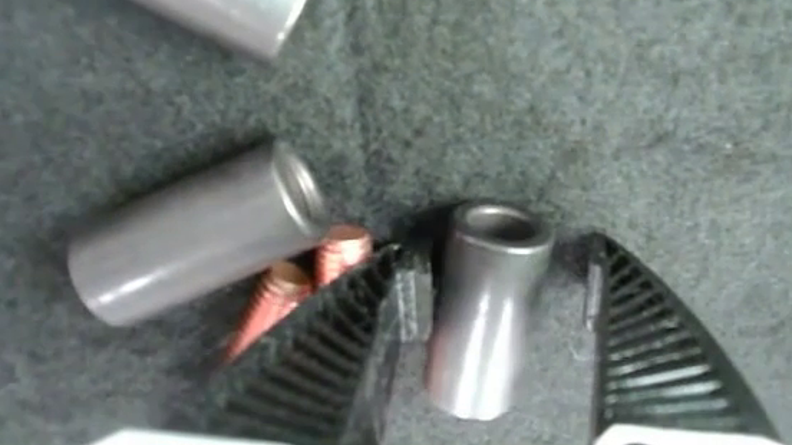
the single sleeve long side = 4.1 cm
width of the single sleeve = 1.7 cm
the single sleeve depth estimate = 11.5 cm
